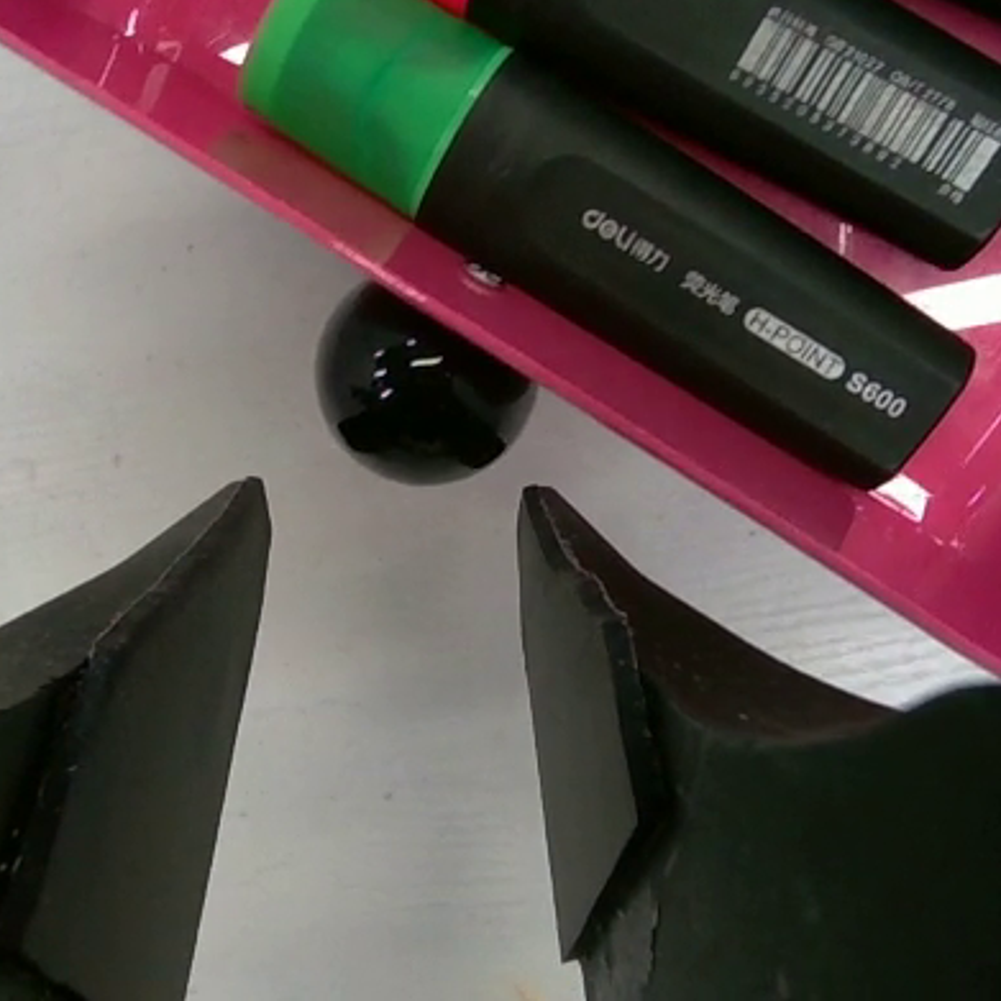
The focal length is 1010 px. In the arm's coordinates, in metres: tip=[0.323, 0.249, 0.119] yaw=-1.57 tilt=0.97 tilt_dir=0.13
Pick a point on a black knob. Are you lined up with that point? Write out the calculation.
Black knob: pixel (418, 400)
Spot straight below the gripper: (484, 497)
Gap right in the picture ≈ 0.008 m (measured in the arm's xy plane; from this camera angle, the point appears left of the landing spot)
Gap up in the picture ≈ 0.015 m
Picture right, in the arm's axes = (cos(yaw), sin(yaw)) = (cos(-1.57), sin(-1.57)) = (0.001, -1.000)
Picture up, in the arm's axes = (-sin(yaw), cos(yaw)) = (1.000, 0.001)
Move = gap right · picture right + gap up · picture up = 0.008 · (0.001, -1.000) + 0.015 · (1.000, 0.001) = (0.015, -0.008) m
New position = tip + move = (0.323, 0.249) + (0.015, -0.008) = (0.338, 0.241) m
Length of the move = √(0.015² + (-0.008)²) = 0.017 m
Lined up (within 0.02 m)? 0.017 < 0.02, so yes
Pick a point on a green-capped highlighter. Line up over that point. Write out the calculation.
Green-capped highlighter: pixel (531, 180)
Spot straight below the gripper: (484, 497)
Gap right in the picture ≈ 0.022 m
Gap up in the picture ≈ 0.044 m
Picture right, in the arm's axes = (cos(yaw), sin(yaw)) = (cos(-1.57), sin(-1.57)) = (0.001, -1.000)
Picture up, in the arm's axes = (-sin(yaw), cos(yaw)) = (1.000, 0.001)
Move = gap right · picture right + gap up · picture up = 0.022 · (0.001, -1.000) + 0.044 · (1.000, 0.001) = (0.044, -0.022) m
New position = tip + move = (0.323, 0.249) + (0.044, -0.022) = (0.367, 0.227) m
Length of the move = √(0.044² + (-0.022)²) = 0.049 m
Lined up before moving (within 0.02 m)? 0.049 ≥ 0.02, so no
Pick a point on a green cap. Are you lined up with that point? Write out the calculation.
Green cap: pixel (372, 78)
Spot straight below the gripper: (484, 497)
Gap right in the picture ≈ 0.001 m
Gap up in the picture ≈ 0.059 m
Picture right, in the arm's axes = (cos(yaw), sin(yaw)) = (cos(-1.57), sin(-1.57)) = (0.001, -1.000)
Picture up, in the arm's axes = (-sin(yaw), cos(yaw)) = (1.000, 0.001)
Move = gap right · picture right + gap up · picture up = 0.001 · (0.001, -1.000) + 0.059 · (1.000, 0.001) = (0.059, -0.001) m
New position = tip + move = (0.323, 0.249) + (0.059, -0.001) = (0.382, 0.248) m
Length of the move = √(0.059² + (-0.001)²) = 0.059 m
Lined up (within 0.02 m)? 0.059 ≥ 0.02, so no
